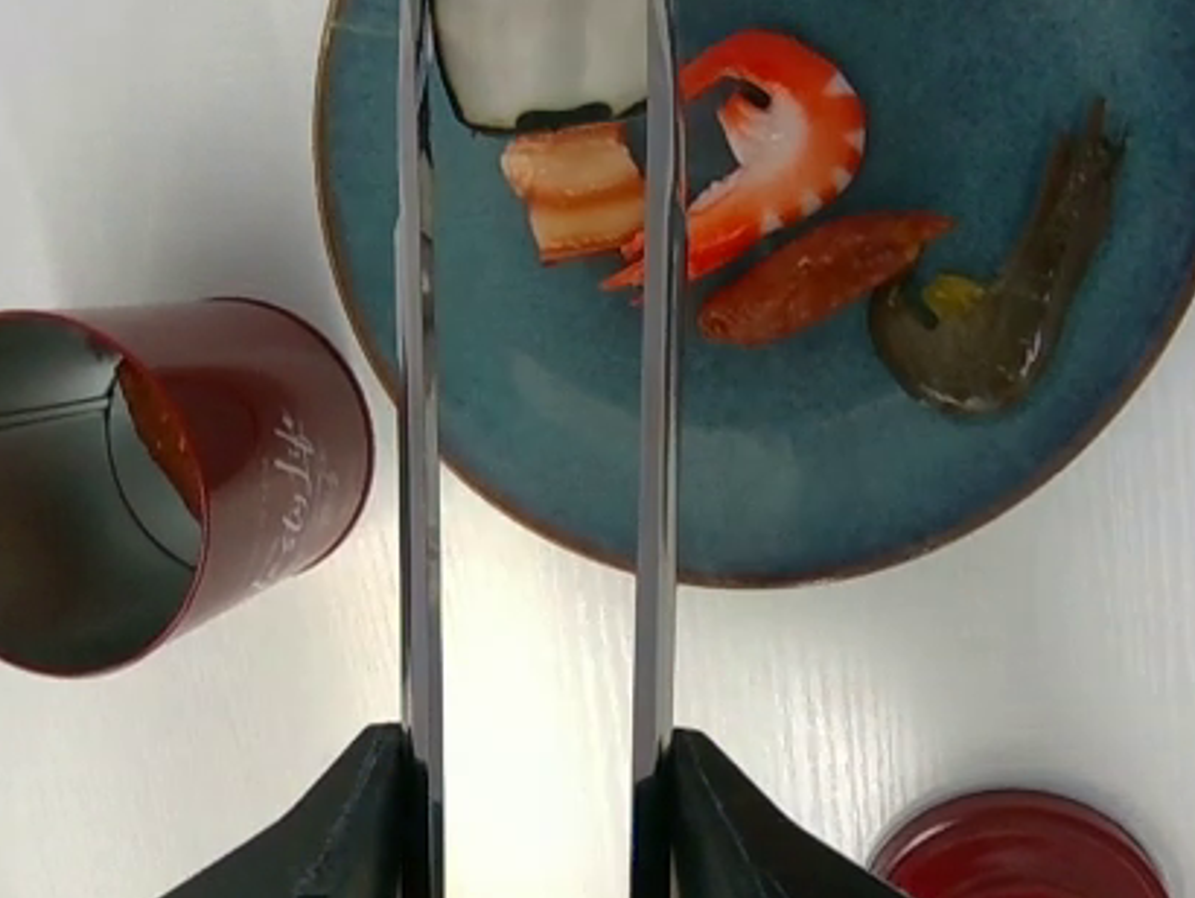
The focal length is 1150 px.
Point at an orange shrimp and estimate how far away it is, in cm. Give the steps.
Pixel: (794, 150)
Edges: (769, 29), (778, 227)
Size in pixels = √((778 − 769)² + (227 − 29)²) = 198 px
True size ≈ 4.7 cm
Distance from the camera = focal length × true size ÷ size in pixels = 1150 × 4.7 ÷ 198 = 27.3 cm
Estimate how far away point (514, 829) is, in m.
0.360
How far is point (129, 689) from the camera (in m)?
0.379
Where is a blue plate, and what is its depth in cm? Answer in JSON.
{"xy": [977, 33], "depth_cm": 26.5}
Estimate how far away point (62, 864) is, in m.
0.405
